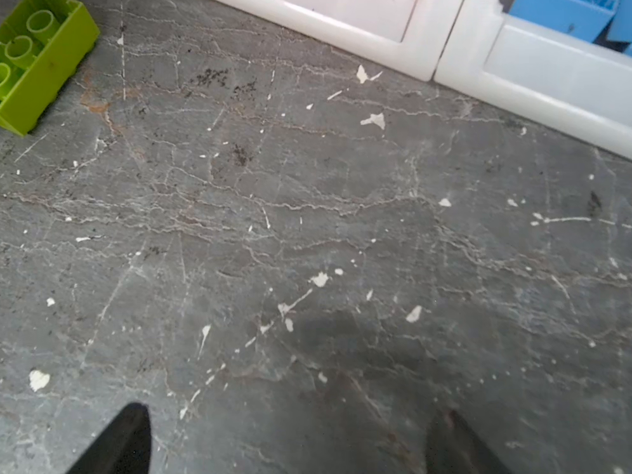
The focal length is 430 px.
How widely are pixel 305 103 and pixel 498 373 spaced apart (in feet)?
0.423

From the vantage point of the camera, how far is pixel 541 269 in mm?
173

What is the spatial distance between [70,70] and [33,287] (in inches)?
3.93

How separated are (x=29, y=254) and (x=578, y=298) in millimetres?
221

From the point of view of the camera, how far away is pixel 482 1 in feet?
0.475

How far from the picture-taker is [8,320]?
171mm

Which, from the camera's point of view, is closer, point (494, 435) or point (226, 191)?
point (494, 435)

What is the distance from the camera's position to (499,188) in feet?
0.597

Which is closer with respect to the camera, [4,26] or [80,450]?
[80,450]

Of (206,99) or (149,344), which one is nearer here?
(149,344)

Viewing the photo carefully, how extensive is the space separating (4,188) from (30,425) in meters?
0.097

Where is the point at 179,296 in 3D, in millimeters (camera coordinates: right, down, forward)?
(-55, 21, 172)

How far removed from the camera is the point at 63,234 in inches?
7.11

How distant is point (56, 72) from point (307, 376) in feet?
0.573

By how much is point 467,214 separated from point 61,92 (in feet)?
0.656

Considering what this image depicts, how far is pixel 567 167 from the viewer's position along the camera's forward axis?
0.184m

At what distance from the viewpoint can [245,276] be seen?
0.571 feet

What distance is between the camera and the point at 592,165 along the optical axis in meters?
0.184

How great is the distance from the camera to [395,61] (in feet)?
0.547

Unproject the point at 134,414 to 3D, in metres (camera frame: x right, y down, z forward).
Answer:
(-0.038, 0.033, 0.091)

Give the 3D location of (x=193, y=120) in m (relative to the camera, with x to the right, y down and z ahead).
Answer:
(-0.059, -0.052, 0.194)
